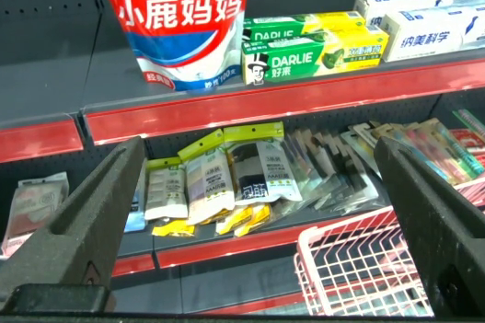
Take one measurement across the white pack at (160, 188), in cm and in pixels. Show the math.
True size ≈ 8.4 cm
Edges: (147, 189), (184, 187)
Apparent size = √((184 - 147)² + (189 - 187)²) = 37 px
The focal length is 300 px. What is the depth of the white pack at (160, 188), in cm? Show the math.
Distance from the camera = focal length · true size / apparent size = 300 · 8.4 / 37 = 68.1 cm
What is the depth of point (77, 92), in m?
0.379
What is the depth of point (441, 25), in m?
0.375
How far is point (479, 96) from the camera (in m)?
0.882
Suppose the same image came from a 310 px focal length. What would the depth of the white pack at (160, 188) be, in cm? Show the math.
Distance from the camera = focal length · true size / apparent size = 310 · 8.4 / 37 = 70.4 cm
